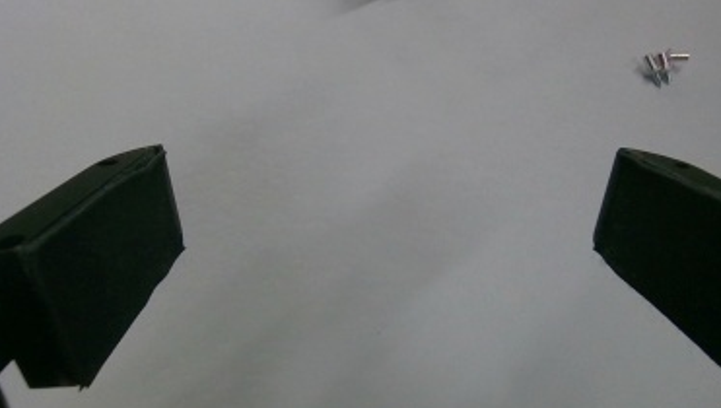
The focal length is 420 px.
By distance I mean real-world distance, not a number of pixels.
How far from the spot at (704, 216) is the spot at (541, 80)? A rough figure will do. 18 cm.
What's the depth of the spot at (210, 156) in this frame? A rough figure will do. 19 cm.
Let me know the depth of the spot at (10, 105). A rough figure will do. 19 cm.
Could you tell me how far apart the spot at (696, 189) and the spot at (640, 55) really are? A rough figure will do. 22 cm.
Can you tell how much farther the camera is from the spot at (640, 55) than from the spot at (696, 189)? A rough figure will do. 18 cm.
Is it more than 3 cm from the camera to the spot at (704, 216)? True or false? True.
